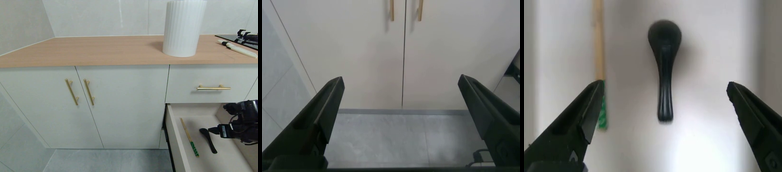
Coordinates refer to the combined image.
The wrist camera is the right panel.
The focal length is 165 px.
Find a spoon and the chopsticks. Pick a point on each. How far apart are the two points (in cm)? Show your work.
Spoon: pixel (665, 65), depth ≈ 24.8 cm
Chopsticks: pixel (597, 50), depth ≈ 25.7 cm
Offset in the image plane ≈ 10.8 cm
Depth offset = 25.7 − 24.8 = 0.9 cm
Total distance = √(offset in the image plane² + depth offset²) = √(10.8² + 0.9²) = 10.8 cm
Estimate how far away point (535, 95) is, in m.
0.26
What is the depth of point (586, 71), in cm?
26.2
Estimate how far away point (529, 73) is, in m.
0.25
